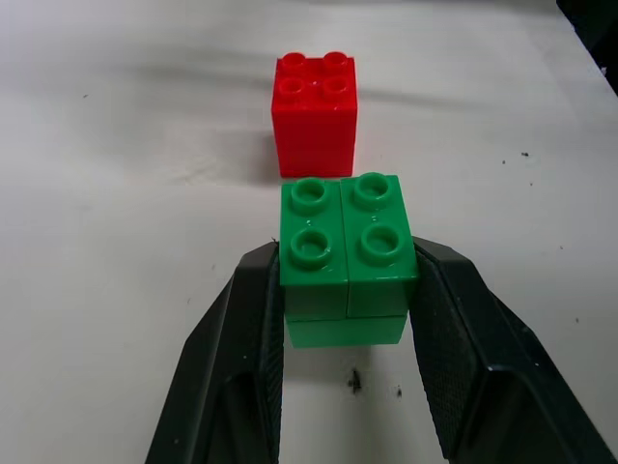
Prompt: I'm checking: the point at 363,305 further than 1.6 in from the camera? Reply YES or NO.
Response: YES

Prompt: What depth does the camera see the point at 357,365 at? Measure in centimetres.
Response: 11.5 cm

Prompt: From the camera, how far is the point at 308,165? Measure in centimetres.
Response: 15.6 cm

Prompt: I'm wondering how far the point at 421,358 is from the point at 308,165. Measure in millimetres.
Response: 91 mm

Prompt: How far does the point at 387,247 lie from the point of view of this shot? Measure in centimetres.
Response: 9.0 cm

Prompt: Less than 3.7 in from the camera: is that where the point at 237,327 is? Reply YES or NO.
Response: YES

